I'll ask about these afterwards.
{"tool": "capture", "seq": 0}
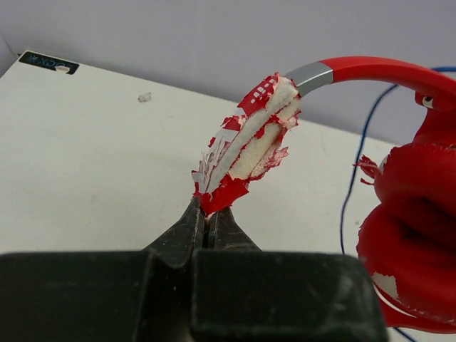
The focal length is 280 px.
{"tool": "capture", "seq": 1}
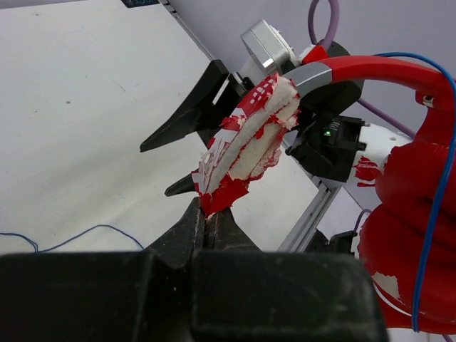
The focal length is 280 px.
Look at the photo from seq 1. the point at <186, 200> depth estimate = 54 cm
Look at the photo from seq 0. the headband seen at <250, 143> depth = 11 cm
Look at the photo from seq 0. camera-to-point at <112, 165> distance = 47 cm
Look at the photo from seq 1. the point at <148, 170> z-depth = 53 cm
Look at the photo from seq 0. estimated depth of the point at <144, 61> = 56 cm
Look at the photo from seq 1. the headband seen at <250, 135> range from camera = 11 cm
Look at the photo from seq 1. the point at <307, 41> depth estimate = 65 cm
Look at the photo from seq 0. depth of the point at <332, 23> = 43 cm
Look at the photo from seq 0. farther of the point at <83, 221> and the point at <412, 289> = The point at <83, 221>
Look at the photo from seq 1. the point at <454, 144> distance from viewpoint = 13 cm
